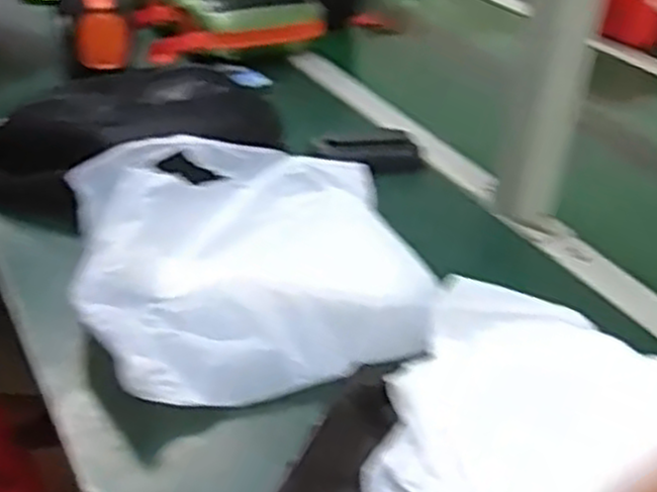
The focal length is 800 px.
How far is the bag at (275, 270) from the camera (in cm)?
57.0
